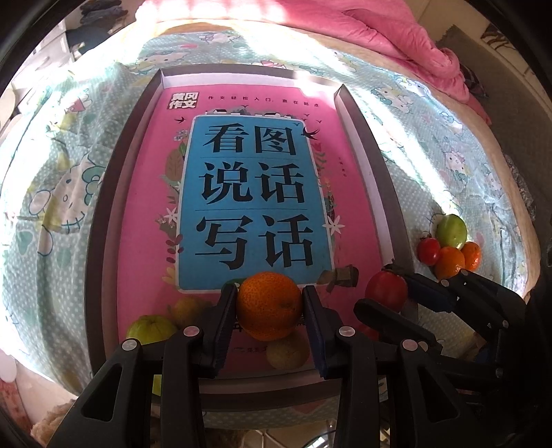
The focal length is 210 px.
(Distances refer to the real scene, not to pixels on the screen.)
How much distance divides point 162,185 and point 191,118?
8.0 cm

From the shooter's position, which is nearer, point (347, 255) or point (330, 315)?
point (330, 315)

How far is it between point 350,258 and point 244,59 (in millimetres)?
325

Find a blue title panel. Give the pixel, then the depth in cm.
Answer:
(253, 203), 15.7 cm

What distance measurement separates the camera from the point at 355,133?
19.5 centimetres

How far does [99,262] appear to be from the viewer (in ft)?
0.347

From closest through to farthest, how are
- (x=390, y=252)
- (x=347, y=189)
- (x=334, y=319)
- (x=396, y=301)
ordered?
(x=334, y=319)
(x=396, y=301)
(x=390, y=252)
(x=347, y=189)

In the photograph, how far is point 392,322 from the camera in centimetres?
9.5

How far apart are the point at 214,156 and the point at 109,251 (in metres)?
0.112

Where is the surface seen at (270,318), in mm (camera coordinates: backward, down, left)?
(-102, 42, 0)

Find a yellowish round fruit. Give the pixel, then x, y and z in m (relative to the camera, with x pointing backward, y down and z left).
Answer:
(186, 310), at (-0.110, 0.043, 0.049)

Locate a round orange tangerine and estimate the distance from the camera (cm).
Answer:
[269,304], 10.3 cm

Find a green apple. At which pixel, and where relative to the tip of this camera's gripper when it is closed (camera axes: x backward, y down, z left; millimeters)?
(149, 328), offset (40, 14, 64)

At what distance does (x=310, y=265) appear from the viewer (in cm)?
15.0

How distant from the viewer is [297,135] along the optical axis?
0.626ft

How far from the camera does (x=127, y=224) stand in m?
0.133

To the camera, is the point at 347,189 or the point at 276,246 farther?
the point at 347,189

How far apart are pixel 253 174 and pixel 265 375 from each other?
0.150 m

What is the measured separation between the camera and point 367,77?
1.026ft

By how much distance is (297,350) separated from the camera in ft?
0.367

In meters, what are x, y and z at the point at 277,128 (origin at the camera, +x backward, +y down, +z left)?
(-0.189, -0.105, -0.006)
